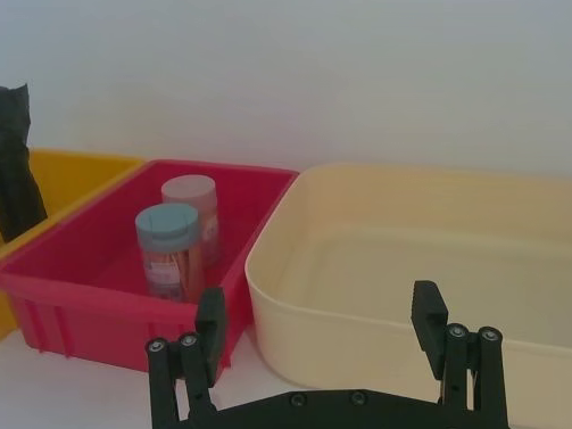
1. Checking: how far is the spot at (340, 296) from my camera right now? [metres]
roughly 0.402 metres
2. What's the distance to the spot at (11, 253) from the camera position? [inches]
roughly 13.4 inches
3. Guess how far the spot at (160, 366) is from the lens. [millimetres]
roughly 138 millimetres
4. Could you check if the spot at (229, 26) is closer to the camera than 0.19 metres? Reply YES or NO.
NO
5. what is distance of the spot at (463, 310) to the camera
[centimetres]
roughly 38.2 centimetres
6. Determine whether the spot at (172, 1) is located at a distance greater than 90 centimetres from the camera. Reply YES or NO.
NO
